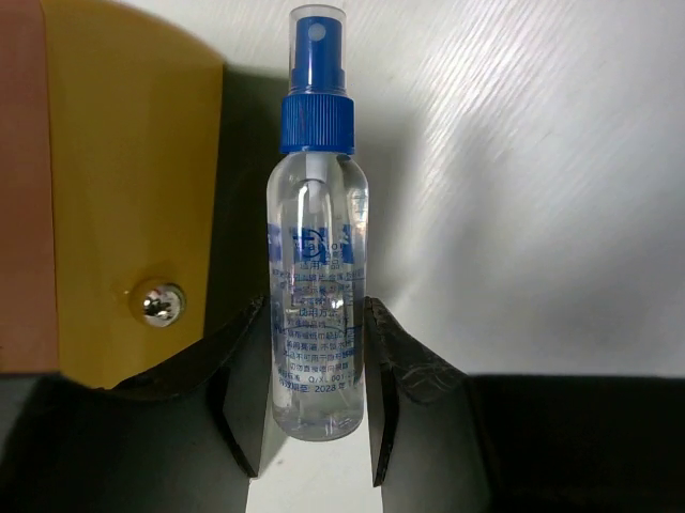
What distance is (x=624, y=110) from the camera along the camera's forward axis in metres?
0.209

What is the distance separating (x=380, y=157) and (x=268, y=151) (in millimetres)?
92

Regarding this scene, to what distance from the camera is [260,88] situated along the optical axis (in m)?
0.192

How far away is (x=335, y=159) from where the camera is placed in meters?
0.124

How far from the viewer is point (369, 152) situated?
0.270m

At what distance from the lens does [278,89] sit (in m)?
0.189

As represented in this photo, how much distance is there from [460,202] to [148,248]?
0.174m

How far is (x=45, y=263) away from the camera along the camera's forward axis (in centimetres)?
14.3

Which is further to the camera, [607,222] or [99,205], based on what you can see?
[607,222]

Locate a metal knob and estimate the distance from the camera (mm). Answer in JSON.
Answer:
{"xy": [158, 301], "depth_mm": 180}

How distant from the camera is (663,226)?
21.2cm

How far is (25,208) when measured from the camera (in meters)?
0.133

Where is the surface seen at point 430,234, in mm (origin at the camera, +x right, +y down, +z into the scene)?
(60, -16, 263)

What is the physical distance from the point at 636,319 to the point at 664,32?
14.3 centimetres

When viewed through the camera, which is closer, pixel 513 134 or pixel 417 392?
pixel 417 392

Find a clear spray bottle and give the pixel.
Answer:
(316,215)

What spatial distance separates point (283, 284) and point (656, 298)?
0.208 m

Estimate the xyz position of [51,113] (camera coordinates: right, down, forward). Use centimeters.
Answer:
(-9.0, -4.7, 13.3)

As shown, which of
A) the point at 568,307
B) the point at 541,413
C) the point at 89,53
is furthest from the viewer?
the point at 568,307
